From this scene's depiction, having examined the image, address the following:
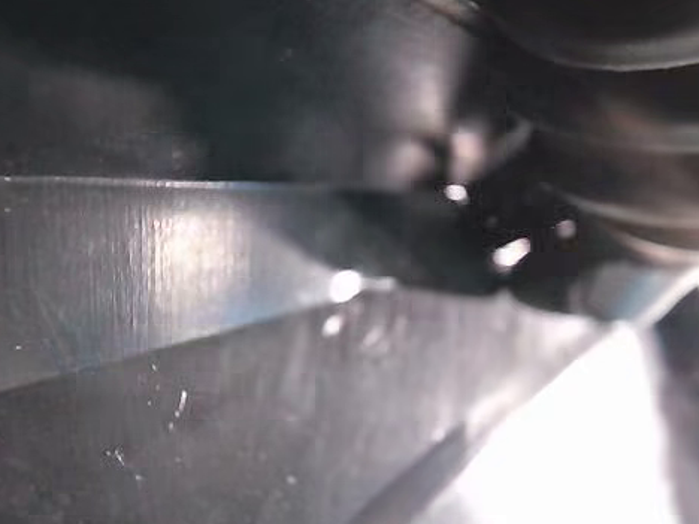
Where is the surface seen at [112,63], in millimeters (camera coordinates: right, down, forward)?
(-39, -32, 76)

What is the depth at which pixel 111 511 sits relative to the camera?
8.0 centimetres

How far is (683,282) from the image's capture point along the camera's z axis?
126mm

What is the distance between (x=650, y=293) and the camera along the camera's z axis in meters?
0.13

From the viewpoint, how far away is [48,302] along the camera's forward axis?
8.2 centimetres

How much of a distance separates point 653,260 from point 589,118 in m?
0.06

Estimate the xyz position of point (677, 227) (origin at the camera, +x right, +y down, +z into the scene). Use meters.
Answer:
(0.065, -0.006, 0.095)

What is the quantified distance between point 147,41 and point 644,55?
74 millimetres

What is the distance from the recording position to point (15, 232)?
3.20 inches

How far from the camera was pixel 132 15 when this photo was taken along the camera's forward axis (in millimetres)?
76

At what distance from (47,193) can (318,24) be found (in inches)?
2.45

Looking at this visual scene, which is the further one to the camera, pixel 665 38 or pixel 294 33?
pixel 294 33

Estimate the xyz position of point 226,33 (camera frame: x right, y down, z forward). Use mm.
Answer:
(-23, -42, 89)

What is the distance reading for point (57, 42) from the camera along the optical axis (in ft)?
0.23

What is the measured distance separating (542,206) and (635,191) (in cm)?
6.3

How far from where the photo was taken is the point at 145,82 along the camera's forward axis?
0.08 m

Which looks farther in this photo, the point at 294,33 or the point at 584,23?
the point at 294,33

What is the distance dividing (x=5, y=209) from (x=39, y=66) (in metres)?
0.03

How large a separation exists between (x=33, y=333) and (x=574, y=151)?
10.6 centimetres

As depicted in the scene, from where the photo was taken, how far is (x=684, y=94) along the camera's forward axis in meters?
0.07
